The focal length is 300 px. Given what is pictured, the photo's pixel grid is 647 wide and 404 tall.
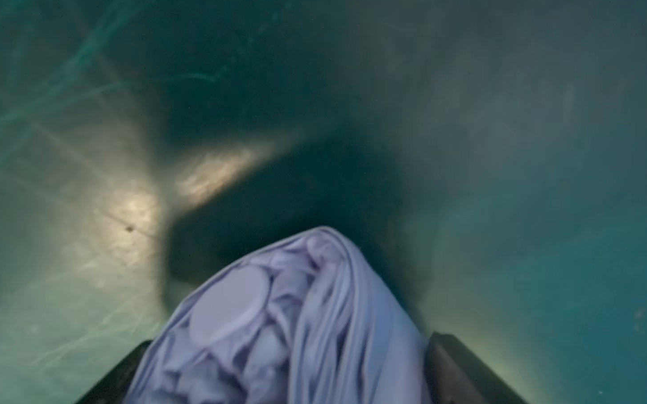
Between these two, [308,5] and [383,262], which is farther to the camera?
[383,262]

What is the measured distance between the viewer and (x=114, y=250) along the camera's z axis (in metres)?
0.07

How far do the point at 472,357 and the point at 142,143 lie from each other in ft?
0.31

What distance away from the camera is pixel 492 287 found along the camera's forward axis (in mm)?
109

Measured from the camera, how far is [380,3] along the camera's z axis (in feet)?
0.17

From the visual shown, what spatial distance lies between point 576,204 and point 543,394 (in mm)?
129

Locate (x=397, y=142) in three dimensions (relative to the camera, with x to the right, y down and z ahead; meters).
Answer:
(0.016, -0.013, 0.070)

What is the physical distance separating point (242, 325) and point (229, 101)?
0.05 m

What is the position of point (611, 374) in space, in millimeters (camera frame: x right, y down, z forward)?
(138, 78, 166)

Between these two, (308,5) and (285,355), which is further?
(285,355)

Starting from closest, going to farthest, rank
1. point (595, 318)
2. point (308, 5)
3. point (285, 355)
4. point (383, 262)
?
point (308, 5) < point (285, 355) < point (383, 262) < point (595, 318)

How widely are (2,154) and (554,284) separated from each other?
6.31 inches

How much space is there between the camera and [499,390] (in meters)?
0.08

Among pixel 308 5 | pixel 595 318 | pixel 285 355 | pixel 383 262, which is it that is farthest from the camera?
pixel 595 318

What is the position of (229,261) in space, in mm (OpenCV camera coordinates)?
(-27, 16, 84)

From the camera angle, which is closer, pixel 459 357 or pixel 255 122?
pixel 255 122

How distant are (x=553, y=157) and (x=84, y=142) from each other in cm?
10.8

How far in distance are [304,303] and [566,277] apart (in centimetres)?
9.3

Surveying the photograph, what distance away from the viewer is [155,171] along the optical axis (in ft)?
0.21

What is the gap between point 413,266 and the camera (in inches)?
3.81

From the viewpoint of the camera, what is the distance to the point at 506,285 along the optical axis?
11.0 centimetres

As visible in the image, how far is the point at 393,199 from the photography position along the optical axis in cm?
8.0

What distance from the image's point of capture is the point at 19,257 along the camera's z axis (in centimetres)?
7.1
